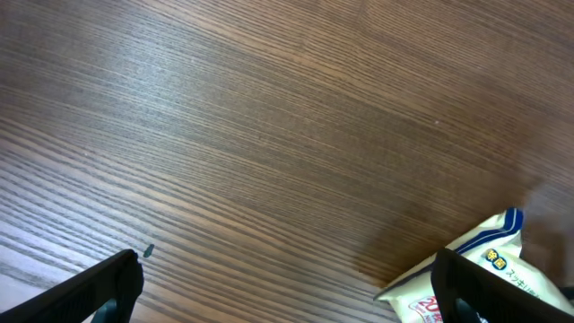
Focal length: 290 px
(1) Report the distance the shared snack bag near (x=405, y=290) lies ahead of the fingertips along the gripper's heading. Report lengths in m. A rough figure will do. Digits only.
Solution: 0.09
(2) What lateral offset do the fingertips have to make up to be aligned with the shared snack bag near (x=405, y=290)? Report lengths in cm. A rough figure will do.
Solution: right: 9
